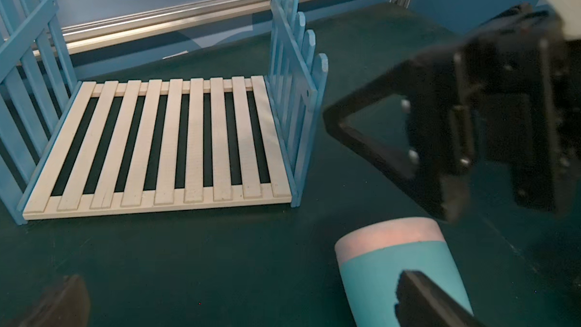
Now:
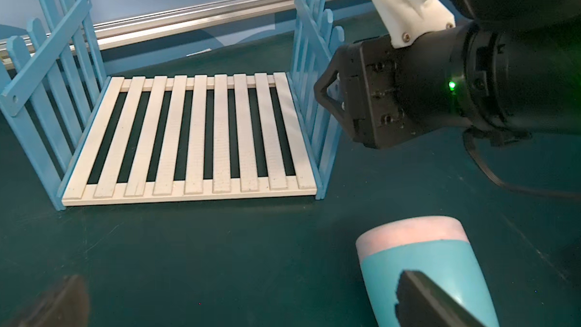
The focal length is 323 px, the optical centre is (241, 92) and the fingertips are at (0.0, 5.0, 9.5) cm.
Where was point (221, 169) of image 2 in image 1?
[193, 178]
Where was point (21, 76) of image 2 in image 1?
out of view
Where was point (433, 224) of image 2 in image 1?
[411, 225]
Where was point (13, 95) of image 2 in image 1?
out of view
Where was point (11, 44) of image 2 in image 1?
out of view
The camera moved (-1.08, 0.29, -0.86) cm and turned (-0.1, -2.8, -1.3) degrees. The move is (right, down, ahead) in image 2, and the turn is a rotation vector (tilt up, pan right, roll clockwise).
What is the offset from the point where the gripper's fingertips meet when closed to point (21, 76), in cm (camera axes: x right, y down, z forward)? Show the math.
Match in image 1: out of view, so can't triangulate
Depth by eye ~ 25.9 cm
Right of the camera = (x - centre x) * depth / focal length = (21 - 241) * 25.9 / 323 = -17.6 cm
Down from the camera = (y - centre y) * depth / focal length = (76 - 92) * 25.9 / 323 = -1.3 cm
Offset = (right, down, depth) - fingertips = (-17.6, -1.3, 25.9) - (0.0, 5.0, 9.5) = (-17.6, -6.3, 16.4) cm
Between the fingers? no
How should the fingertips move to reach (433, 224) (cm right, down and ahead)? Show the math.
Match in image 1: (411, 225)
Lens distortion: small
With the camera's turn undone = (411, 225) rotated by (0.1, 2.8, 1.3) degrees = (428, 232)
Parallax in y = 232 - 224 = 8 px, too small to triangulate
Depth by eye ~ 24.5 cm
Right of the camera ~ 14.6 cm
Down from the camera ~ 9.2 cm
Offset = (right, down, depth) - fingertips = (14.6, 9.2, 24.5) - (0.0, 5.0, 9.5) = (14.6, 4.2, 15.0) cm
Between the fingers? no
